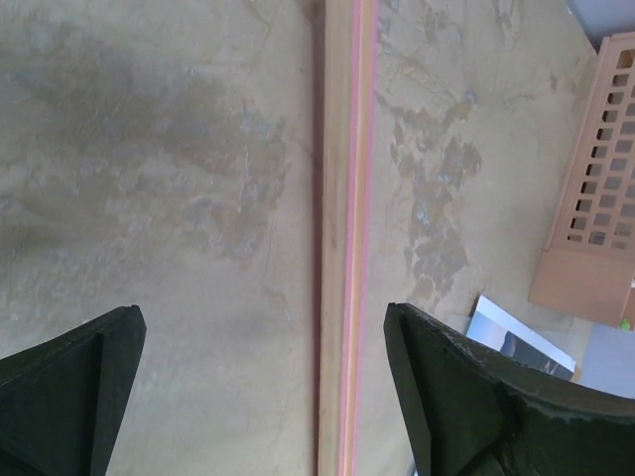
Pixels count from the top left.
Along the camera's viewing axis, the spot at pixel 187,64 is 18.4 centimetres out.
In this photo, of the spot at pixel 308,183 and the spot at pixel 453,259, the one closer to the camera is the spot at pixel 308,183.
Of the spot at pixel 488,144 and the spot at pixel 105,136, the one in front from the camera's view is the spot at pixel 105,136.
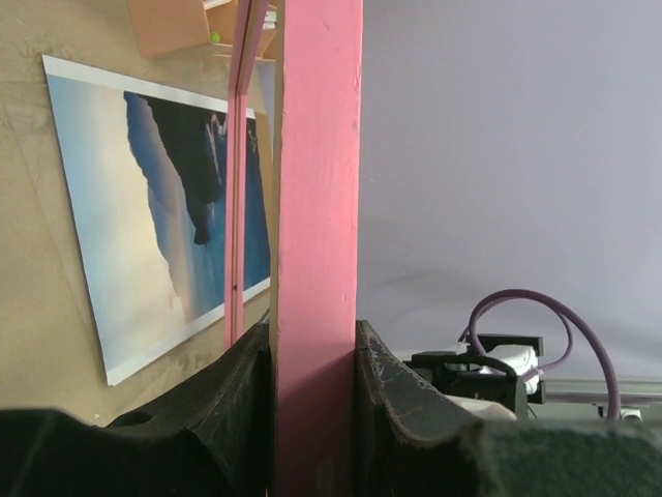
Along the camera's viewing axis, the spot at pixel 76,52 is 40.7 centimetres out.
In this photo, of the spot at pixel 629,169 and the spot at pixel 264,475, the one closer to the camera is the spot at pixel 264,475.
Of the spot at pixel 103,141 and the spot at pixel 46,170, the one in front from the camera's view is the spot at pixel 46,170.
